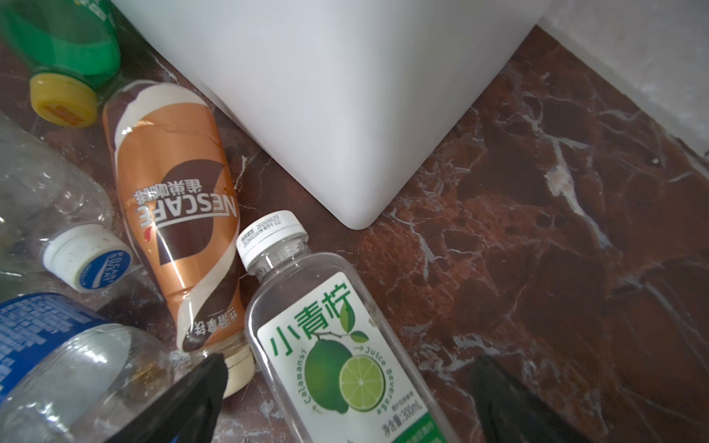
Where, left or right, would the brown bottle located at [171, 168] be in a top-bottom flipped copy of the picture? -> Left.
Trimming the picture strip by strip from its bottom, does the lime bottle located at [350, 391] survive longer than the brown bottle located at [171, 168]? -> No.
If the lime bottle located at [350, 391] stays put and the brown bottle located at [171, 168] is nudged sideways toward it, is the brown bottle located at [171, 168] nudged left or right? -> Right.
